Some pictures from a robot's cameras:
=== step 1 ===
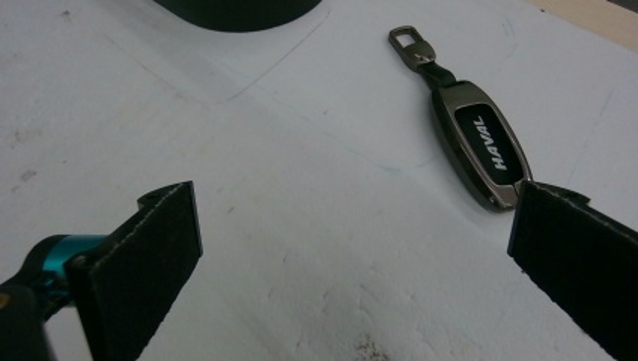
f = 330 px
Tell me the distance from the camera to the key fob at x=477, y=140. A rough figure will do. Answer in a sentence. From the lens, the key fob at x=477, y=140 is about 189 millimetres away.
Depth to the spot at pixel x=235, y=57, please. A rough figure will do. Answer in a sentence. The distance between the camera and the spot at pixel x=235, y=57 comes out to 237 millimetres.
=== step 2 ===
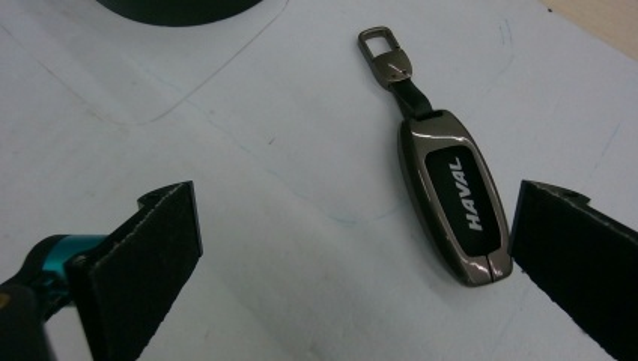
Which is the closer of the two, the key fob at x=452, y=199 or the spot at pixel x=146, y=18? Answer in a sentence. In the comparison between the key fob at x=452, y=199 and the spot at pixel x=146, y=18, the closer to the camera is the key fob at x=452, y=199.
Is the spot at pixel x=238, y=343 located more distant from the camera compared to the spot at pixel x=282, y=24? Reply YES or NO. NO
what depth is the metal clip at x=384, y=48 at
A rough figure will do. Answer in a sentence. Measured from the camera, the metal clip at x=384, y=48 is 197 millimetres away.
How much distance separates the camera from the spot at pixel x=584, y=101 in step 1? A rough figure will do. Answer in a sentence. The spot at pixel x=584, y=101 in step 1 lies at roughly 223 millimetres from the camera.
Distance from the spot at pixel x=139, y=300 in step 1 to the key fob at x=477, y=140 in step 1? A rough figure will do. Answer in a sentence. The straight-line distance between the key fob at x=477, y=140 in step 1 and the spot at pixel x=139, y=300 in step 1 is 184 millimetres.
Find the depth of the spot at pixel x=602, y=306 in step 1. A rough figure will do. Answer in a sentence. The camera is separated from the spot at pixel x=602, y=306 in step 1 by 69 millimetres.
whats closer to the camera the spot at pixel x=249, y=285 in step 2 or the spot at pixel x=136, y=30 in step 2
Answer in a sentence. Of the spot at pixel x=249, y=285 in step 2 and the spot at pixel x=136, y=30 in step 2, the camera is closer to the spot at pixel x=249, y=285 in step 2.
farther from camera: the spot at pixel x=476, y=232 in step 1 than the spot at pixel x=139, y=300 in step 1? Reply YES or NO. YES
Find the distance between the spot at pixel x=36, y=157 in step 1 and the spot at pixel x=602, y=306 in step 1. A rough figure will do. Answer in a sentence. The straight-line distance between the spot at pixel x=36, y=157 in step 1 and the spot at pixel x=602, y=306 in step 1 is 273 millimetres.
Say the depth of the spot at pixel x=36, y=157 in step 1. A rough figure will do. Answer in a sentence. Seen from the camera, the spot at pixel x=36, y=157 in step 1 lies at a depth of 201 millimetres.
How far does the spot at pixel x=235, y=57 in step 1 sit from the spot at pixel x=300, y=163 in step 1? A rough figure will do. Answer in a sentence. The distance of the spot at pixel x=300, y=163 in step 1 from the spot at pixel x=235, y=57 in step 1 is about 100 millimetres.
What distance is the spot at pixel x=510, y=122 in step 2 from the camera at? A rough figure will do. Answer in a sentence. The depth at the spot at pixel x=510, y=122 in step 2 is 185 millimetres.
